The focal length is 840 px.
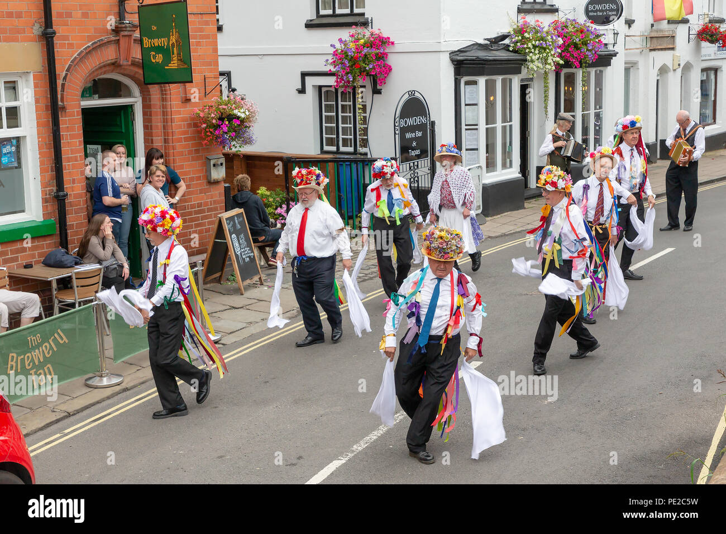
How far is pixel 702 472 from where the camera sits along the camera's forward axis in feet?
19.6

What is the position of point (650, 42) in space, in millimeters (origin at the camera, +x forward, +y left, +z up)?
(24469, -8431, 6566)

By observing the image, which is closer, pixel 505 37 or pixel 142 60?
pixel 142 60

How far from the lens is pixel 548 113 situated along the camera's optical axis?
19406 mm

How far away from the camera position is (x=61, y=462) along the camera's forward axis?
22.2 ft

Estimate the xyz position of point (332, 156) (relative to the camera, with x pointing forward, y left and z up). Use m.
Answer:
(17.75, 0.66, 2.36)

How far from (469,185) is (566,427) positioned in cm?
513

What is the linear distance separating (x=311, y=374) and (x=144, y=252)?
459cm

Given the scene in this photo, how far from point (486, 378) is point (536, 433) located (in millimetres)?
755

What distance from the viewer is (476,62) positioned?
16.4m

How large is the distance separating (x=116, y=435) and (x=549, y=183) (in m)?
4.66

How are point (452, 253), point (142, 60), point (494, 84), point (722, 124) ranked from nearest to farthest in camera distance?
1. point (452, 253)
2. point (142, 60)
3. point (494, 84)
4. point (722, 124)

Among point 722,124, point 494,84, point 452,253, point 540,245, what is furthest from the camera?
point 722,124

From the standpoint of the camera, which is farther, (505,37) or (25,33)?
(505,37)

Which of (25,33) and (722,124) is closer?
(25,33)

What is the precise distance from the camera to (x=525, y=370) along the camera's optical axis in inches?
327

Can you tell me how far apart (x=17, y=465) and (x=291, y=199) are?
1064 centimetres

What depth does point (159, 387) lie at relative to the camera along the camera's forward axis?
24.8 ft

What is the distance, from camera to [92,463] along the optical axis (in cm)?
668

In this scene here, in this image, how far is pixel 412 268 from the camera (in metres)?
12.9

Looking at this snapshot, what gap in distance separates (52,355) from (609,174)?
252 inches

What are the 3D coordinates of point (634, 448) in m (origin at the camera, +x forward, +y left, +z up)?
(6.46, -2.10, -1.40)
